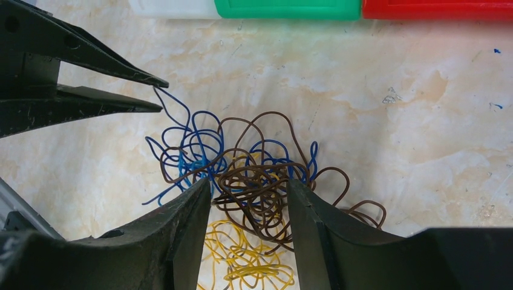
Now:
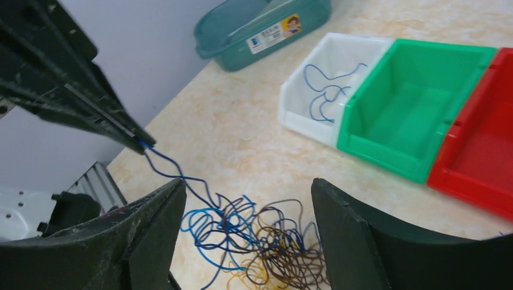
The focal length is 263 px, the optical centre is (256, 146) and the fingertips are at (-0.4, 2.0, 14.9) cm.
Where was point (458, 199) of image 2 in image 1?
[419, 19]
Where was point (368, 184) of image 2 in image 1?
[284, 56]
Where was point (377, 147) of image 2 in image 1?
out of view
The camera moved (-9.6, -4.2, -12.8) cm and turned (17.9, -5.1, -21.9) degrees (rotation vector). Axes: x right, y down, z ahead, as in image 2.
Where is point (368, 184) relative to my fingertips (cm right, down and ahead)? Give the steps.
Same point in image 1: (284, 56)
Lens distortion: small
Corrected for the turn = (284, 56) rotated by (-17.9, 5.1, 21.9) degrees = (321, 159)
Disparity in x = 321 - 368 = -47 px
Pixels from centre = 321 - 256 = 65 px
Depth = (focal length · move right - pixels from centre · move ahead) / disparity = (263 · (-9.6) - 65 · (-12.8)) / (-47) = (-2524.8 - (-832)) / (-47) = -1692.8 / (-47) = 36.0 cm
Right of the camera = (x - centre x) · depth / focal length = (368 - 256) · 36.0 / 263 = 15.3 cm
Down from the camera = (y - centre y) · depth / focal length = (184 - 146) · 36.0 / 263 = 5.2 cm
Offset = (right, down, depth) - fingertips = (15.3, 5.2, 36.0) - (-0.4, 2.0, 14.9) = (15.7, 3.2, 21.1) cm
Is that point where the fingertips would close? no
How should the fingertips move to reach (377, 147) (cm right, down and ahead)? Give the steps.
Same point in image 1: out of view, so can't triangulate
Depth ≈ 33.7 cm
Right of the camera ≈ 15.6 cm
Down from the camera ≈ 0.0 cm
Offset = (right, down, depth) - fingertips = (15.6, 0.0, 33.7) - (-0.4, 2.0, 14.9) = (16.0, -2.0, 18.8) cm
Is that point where the fingertips would close? no
